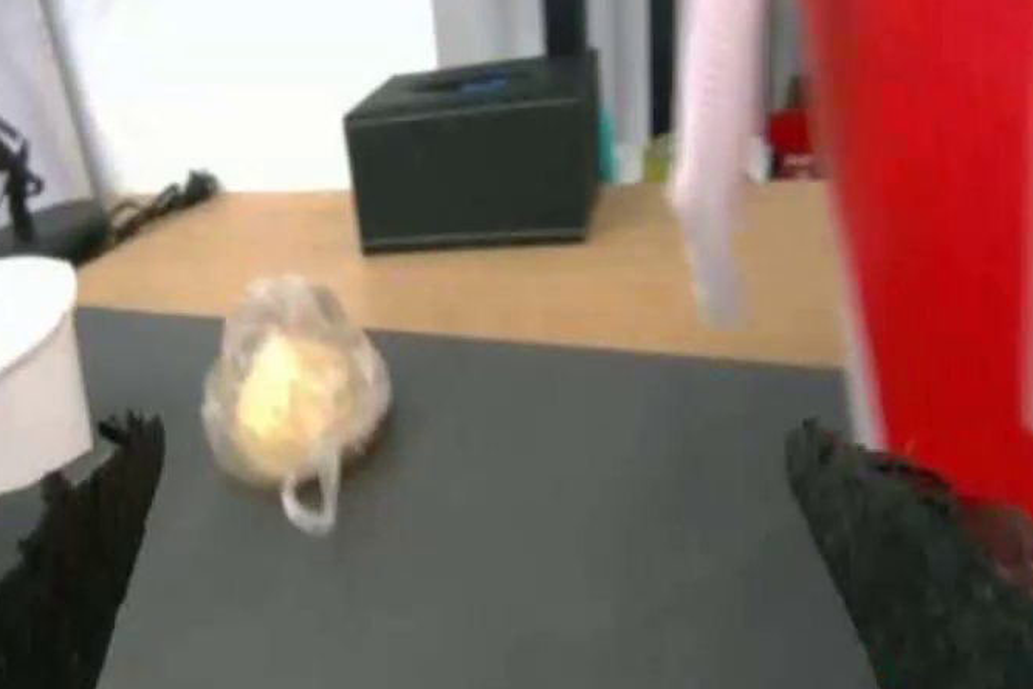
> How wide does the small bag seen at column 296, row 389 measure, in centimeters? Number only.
10.5
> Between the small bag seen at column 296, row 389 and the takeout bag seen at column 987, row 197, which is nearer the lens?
takeout bag
